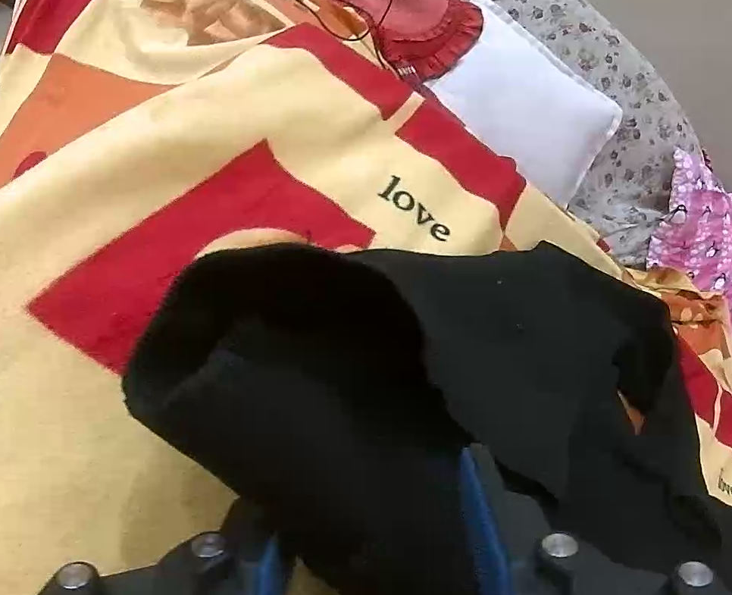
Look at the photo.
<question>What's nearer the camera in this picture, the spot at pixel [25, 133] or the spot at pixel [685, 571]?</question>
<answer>the spot at pixel [685, 571]</answer>
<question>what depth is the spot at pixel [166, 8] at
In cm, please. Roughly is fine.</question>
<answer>37 cm</answer>
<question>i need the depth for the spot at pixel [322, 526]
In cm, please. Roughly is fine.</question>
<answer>9 cm</answer>
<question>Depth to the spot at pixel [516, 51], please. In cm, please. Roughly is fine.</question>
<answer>78 cm</answer>
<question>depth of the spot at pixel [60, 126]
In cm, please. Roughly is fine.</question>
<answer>30 cm</answer>
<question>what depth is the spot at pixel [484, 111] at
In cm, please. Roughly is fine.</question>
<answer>77 cm</answer>
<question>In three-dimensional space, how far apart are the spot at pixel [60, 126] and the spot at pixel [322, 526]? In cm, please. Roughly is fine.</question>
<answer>37 cm</answer>
